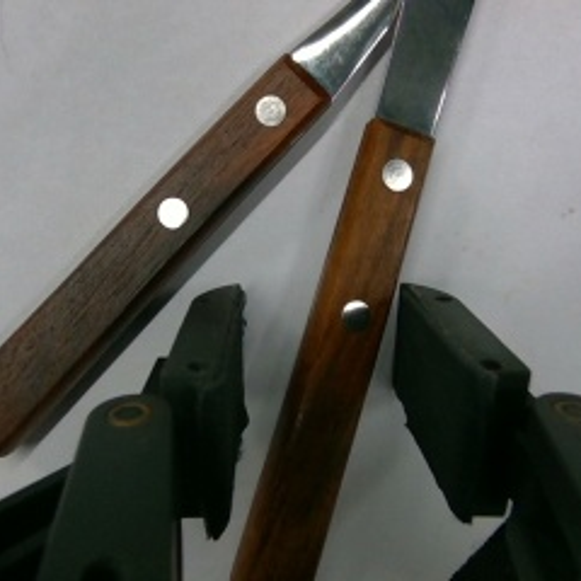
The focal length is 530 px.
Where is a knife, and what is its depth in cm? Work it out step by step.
Location: (311, 441)
Edge pixels: (321, 281), (391, 300)
Apparent size = sqrt((391 - 321)^2 + (300 - 281)^2) = 73 px
True size ≈ 1.4 cm
Depth = focal length * true size / apparent size = 530 * 1.4 / 73 = 10.2 cm
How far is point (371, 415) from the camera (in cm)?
11.1
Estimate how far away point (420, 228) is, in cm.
10.9
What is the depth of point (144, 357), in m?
0.111
